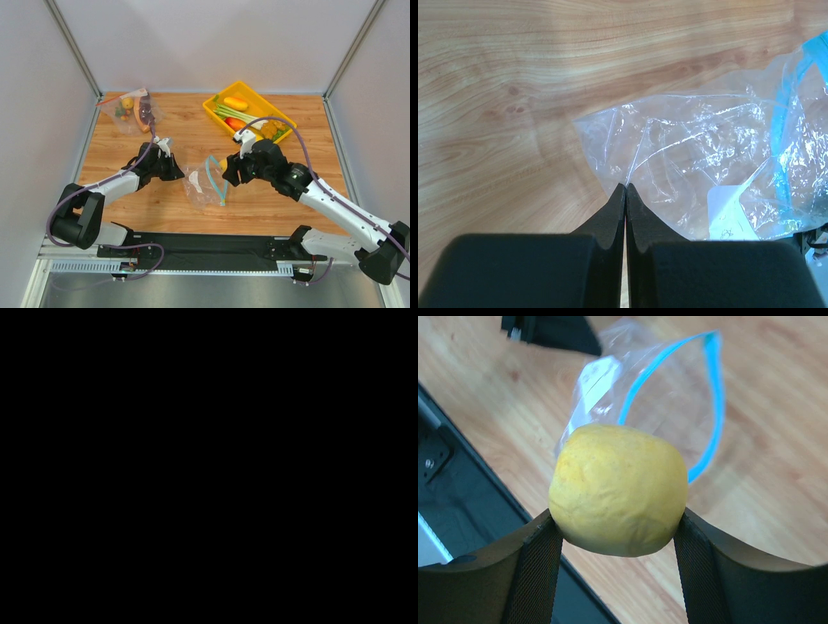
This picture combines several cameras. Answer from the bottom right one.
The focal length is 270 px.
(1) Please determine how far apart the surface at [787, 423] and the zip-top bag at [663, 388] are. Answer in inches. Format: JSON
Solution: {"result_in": 5.5}
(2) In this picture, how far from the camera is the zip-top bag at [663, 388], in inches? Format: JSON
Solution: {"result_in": 12.7}
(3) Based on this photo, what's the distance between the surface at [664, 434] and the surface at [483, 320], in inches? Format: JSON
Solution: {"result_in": 12.4}
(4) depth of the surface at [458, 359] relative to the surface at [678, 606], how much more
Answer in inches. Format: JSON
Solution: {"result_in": 3.5}
